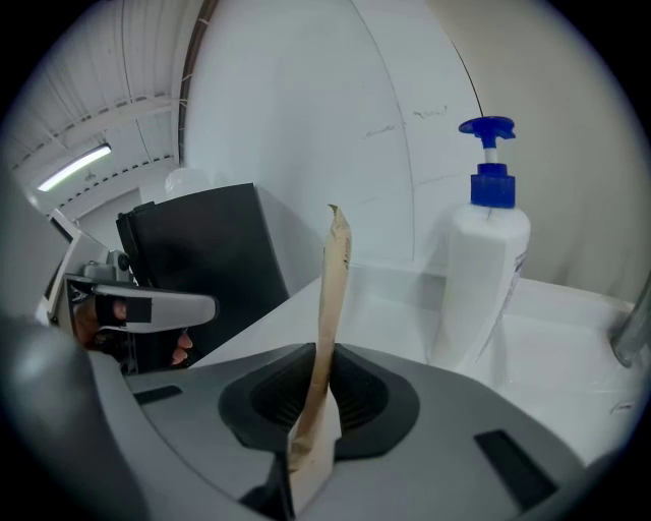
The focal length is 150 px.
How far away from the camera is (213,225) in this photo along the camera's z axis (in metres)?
0.356

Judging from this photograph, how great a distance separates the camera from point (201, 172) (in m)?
0.653

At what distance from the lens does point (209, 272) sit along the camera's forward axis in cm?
36.6

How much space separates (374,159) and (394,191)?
0.178 feet

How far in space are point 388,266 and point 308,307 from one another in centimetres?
13.2

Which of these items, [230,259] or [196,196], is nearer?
[196,196]

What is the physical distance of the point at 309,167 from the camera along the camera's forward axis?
268 millimetres

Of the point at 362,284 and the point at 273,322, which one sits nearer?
the point at 273,322

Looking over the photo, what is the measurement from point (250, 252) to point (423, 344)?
0.471 meters

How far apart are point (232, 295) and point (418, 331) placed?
46.9 centimetres

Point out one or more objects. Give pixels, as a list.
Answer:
- soap bottle (487, 275)
- brown packet (334, 275)

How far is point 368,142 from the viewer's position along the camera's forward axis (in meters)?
0.181

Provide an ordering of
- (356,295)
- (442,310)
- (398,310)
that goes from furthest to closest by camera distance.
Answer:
1. (356,295)
2. (398,310)
3. (442,310)

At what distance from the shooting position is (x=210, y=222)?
0.348 meters

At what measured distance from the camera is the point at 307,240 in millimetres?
359

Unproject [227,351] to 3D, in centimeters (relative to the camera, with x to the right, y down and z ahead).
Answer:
(-12.6, 11.3, 16.5)

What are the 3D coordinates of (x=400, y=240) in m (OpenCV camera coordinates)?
(0.112, -0.035, 0.213)

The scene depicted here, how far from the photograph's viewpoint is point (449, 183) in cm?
13.9
